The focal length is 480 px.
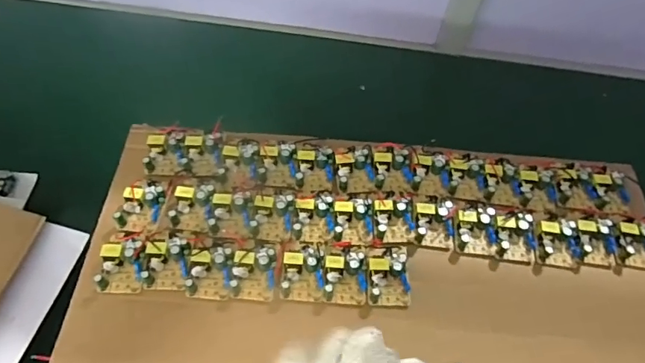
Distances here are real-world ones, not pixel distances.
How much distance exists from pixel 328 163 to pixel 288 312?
14.3 cm

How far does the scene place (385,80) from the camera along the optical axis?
86.4 cm

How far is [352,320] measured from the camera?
15.12 inches

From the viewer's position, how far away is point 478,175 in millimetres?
457

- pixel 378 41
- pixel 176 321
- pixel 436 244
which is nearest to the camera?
pixel 176 321

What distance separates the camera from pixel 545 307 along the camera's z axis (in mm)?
420

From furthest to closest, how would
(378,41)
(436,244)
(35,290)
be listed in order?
(378,41) > (35,290) > (436,244)

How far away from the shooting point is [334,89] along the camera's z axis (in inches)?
35.04

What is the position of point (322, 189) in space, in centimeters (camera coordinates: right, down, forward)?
(0.0, 0.7, 44.7)

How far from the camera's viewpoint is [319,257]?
39.5cm

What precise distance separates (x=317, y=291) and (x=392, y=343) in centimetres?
12.4

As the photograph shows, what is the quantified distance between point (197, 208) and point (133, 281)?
0.259ft

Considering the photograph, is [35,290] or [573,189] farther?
[35,290]

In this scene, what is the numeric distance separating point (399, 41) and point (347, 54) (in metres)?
0.098

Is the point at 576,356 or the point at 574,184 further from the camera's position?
the point at 574,184

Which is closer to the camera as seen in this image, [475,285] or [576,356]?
[576,356]

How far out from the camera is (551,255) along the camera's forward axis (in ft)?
1.387

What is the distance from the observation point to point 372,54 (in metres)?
0.855

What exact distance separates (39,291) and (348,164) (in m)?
0.354

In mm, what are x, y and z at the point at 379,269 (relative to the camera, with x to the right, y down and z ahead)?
(47, 72, 391)

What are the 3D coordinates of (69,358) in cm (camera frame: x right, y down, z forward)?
(-18.8, 13.1, 36.0)

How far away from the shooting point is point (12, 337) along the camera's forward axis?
48.3cm
